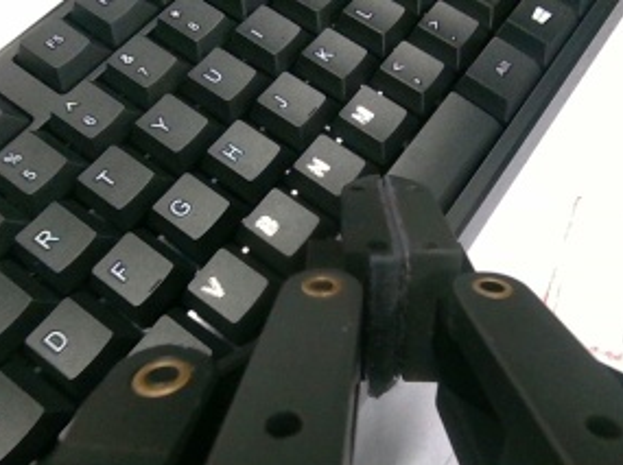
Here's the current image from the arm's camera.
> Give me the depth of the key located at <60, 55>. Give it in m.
0.122m, roughly.
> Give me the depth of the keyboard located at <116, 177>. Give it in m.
0.110m, roughly.
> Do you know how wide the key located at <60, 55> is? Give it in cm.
It measures about 1.9cm.
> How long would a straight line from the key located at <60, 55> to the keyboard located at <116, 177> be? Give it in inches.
Straight line: 1.6in.
